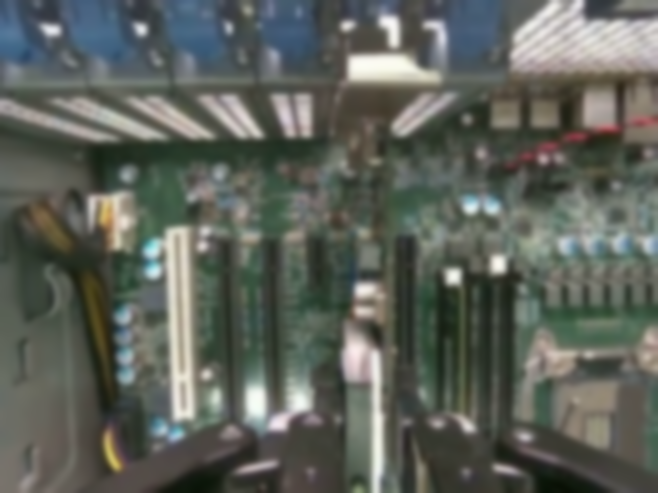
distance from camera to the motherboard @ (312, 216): 22.9 centimeters
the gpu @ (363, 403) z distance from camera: 12.9 centimeters
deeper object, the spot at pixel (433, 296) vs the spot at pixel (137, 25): The spot at pixel (433, 296)
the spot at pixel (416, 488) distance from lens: 9.9 centimeters
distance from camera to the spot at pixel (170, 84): 12.0 centimeters
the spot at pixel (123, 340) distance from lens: 22.2 centimeters
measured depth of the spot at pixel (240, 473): 9.5 centimeters
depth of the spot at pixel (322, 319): 23.2 centimeters
